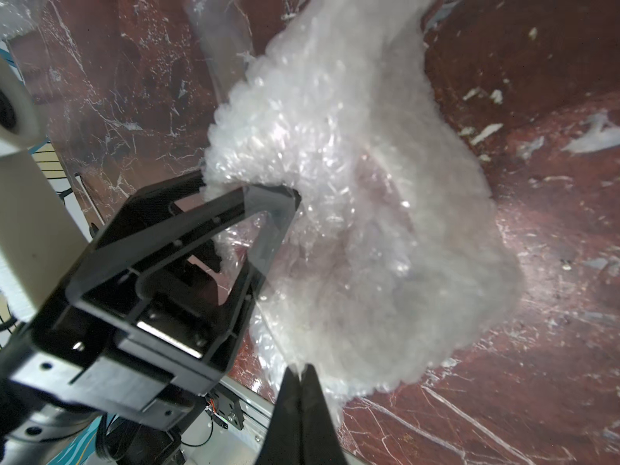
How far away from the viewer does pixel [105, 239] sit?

10.8 centimeters, roughly.

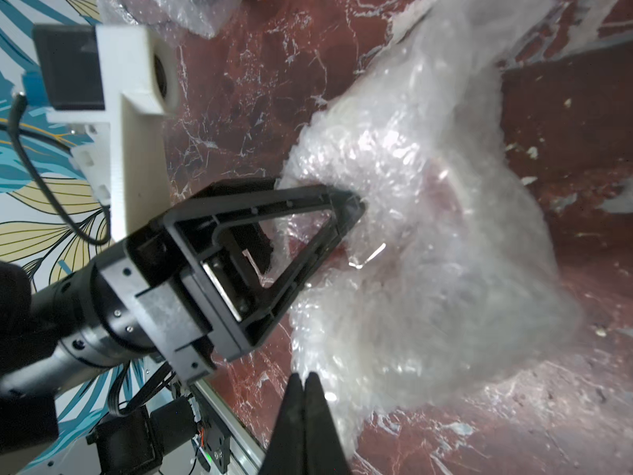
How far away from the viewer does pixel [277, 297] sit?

11.7 centimeters, roughly.

